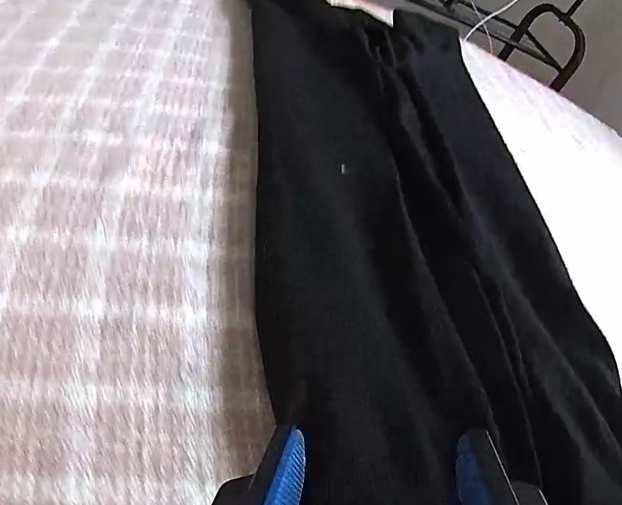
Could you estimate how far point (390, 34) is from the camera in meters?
0.496

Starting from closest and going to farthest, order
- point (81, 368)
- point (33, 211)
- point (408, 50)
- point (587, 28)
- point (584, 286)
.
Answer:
point (81, 368), point (33, 211), point (584, 286), point (408, 50), point (587, 28)

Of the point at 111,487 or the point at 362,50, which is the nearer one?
the point at 111,487

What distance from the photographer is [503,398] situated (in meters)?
0.231

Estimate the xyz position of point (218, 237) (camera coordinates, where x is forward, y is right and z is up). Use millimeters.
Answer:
(265, -51, 9)

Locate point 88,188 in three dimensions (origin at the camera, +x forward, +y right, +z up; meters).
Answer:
(0.260, -0.129, 0.040)

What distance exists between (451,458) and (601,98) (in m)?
1.763

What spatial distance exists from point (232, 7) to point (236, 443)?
1.512 feet

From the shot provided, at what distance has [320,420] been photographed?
0.644 ft

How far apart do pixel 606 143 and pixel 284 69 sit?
59.2cm

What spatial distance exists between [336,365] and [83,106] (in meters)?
0.254

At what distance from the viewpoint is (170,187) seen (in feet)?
0.923

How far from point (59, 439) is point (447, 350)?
0.189 meters

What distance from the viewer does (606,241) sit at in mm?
450

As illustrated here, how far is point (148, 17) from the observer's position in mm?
420

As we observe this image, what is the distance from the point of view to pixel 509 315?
0.908 ft

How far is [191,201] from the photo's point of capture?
27.8 centimetres

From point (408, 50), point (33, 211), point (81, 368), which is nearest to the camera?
point (81, 368)

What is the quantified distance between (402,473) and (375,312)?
3.41 inches

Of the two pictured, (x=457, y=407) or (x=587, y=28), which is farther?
(x=587, y=28)

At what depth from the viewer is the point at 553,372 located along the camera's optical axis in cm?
25.5

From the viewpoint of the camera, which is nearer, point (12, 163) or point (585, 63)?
point (12, 163)

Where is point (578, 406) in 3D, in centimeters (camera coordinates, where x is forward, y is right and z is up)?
(24.1, 15.4, -8.7)
